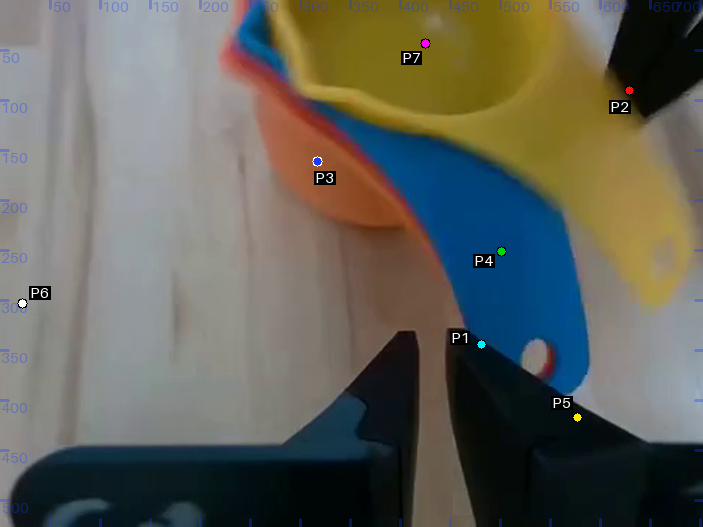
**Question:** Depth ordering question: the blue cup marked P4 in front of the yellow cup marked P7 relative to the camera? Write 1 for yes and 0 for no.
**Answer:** 1

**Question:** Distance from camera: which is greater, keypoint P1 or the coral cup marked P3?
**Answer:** coral cup marked P3

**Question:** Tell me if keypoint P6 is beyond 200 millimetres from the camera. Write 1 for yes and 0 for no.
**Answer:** 0

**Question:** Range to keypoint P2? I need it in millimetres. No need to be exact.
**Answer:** 113

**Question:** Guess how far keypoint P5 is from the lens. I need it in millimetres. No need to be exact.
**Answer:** 62

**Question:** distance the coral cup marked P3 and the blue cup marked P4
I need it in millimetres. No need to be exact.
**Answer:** 58

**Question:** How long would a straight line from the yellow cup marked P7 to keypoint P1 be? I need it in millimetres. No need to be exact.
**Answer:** 88

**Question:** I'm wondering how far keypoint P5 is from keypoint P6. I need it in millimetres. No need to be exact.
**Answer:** 148

